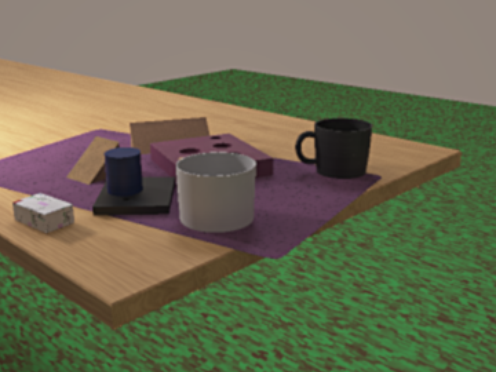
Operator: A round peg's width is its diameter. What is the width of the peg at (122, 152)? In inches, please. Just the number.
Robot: 2.0
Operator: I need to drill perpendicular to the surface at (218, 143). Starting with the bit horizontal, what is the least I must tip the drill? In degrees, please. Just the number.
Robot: 87
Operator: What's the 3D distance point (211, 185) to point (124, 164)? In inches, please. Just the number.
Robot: 6.1
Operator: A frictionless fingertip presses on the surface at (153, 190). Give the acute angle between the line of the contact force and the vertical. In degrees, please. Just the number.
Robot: 0
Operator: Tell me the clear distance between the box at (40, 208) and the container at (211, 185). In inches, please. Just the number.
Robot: 5.3
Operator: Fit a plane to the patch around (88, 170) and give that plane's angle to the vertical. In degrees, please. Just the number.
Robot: 51
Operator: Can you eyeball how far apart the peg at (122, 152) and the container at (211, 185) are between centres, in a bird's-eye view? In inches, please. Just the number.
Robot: 5.8
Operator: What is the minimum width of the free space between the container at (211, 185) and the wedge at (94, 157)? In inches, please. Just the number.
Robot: 7.4
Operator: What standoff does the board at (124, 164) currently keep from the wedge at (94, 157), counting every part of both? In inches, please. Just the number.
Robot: 1.0
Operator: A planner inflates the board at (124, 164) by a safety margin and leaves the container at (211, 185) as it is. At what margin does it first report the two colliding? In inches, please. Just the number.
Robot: 0.6
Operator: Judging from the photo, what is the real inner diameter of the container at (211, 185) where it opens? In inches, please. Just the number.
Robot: 3.8
